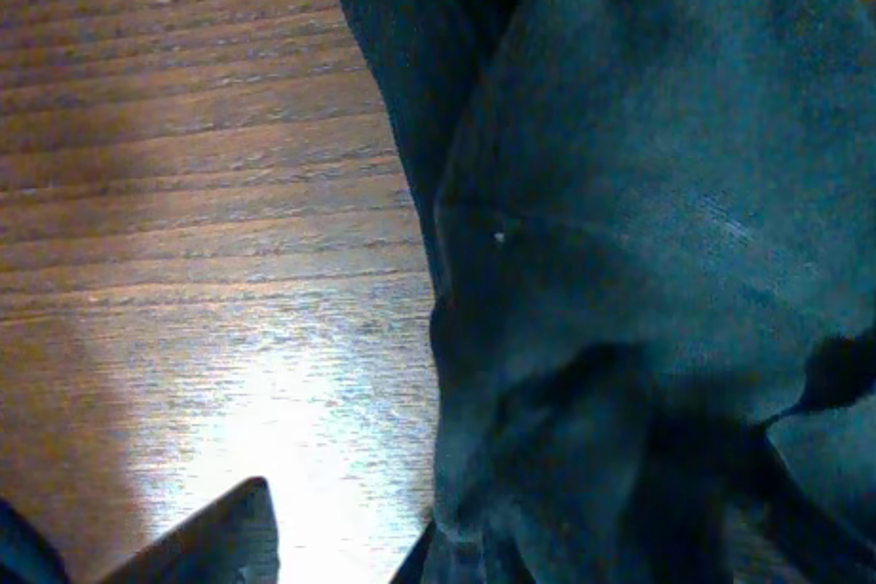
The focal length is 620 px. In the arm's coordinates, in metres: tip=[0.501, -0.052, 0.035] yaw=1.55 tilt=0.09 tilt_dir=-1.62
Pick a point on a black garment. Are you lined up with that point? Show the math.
Black garment: pixel (742, 170)
Spot straight below the gripper: (489, 487)
Error right in the picture ≈ 0.036 m
Error up in the picture ≈ 0.047 m
Picture right, in the arm's axes = (cos(yaw), sin(yaw)) = (cos(1.55), sin(1.55)) = (0.021, 1.000)
Picture up, in the arm's axes = (-sin(yaw), cos(yaw)) = (-1.000, 0.021)
Move = error right × picture right + error up × picture up = 0.036 × (0.021, 1.000) + 0.047 × (-1.000, 0.021) = (-0.046, 0.037) m
New position = tip + move = (0.501, -0.052) + (-0.046, 0.037) = (0.455, -0.015) m
Length of the move = √((-0.046)² + 0.037²) = 0.059 m
Lined up (within 0.02 m)? 0.059 ≥ 0.02, so no
